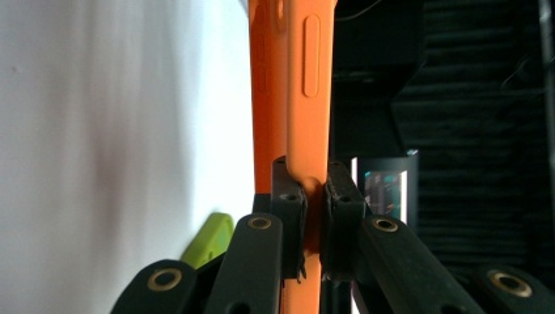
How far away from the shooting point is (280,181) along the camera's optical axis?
83mm

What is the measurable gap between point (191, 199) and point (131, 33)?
0.110 metres

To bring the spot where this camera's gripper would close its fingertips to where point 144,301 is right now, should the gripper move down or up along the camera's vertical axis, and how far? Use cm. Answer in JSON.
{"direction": "down", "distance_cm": 1.9}

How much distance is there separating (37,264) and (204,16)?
20.0 cm

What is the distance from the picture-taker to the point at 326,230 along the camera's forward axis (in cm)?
7.7

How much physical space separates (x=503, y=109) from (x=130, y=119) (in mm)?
2437

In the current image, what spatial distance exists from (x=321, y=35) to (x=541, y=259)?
109.68 inches

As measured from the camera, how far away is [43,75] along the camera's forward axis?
0.324 ft

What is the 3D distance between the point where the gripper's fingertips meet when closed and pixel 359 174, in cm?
143.2

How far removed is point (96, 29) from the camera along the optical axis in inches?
4.77

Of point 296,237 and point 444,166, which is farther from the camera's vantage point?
point 444,166

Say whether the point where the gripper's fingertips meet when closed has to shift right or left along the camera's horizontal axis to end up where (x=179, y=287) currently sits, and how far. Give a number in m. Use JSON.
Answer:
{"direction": "left", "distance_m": 0.027}

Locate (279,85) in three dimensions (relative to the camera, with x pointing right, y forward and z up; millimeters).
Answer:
(1, 113, 28)

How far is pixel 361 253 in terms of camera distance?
71 millimetres

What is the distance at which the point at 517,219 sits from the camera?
2.003m

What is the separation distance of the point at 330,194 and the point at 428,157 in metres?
2.197

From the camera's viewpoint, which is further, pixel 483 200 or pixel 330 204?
pixel 483 200

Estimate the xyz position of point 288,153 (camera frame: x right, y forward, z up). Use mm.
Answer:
(3, 81, 1)

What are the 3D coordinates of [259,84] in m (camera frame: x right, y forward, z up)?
(-0.008, 0.123, 0.031)

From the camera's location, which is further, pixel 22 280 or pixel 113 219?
pixel 113 219

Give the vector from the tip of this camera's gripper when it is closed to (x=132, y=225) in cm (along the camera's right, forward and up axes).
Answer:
(-8.1, 2.9, -2.8)

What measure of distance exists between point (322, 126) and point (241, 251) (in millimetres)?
39

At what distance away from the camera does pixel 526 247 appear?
6.609ft

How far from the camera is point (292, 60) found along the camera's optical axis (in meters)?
0.072

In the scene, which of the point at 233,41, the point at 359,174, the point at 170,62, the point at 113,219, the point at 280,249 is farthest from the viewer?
the point at 359,174

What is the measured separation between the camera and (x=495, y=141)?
1.959m

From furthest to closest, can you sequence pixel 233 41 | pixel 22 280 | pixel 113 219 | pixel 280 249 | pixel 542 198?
pixel 542 198 → pixel 233 41 → pixel 113 219 → pixel 22 280 → pixel 280 249
